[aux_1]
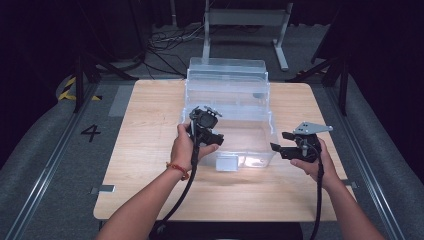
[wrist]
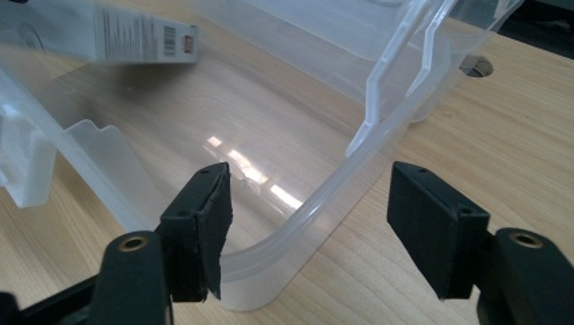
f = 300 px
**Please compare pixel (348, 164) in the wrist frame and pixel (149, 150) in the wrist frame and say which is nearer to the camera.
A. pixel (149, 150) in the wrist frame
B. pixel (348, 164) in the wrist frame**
B

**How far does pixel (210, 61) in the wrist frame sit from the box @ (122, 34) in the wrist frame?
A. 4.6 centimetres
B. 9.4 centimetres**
B

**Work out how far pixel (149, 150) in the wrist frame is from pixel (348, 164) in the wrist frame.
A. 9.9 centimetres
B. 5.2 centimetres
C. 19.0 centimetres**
C

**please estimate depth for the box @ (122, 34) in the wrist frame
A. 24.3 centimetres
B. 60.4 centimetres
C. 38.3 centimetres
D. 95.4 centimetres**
A

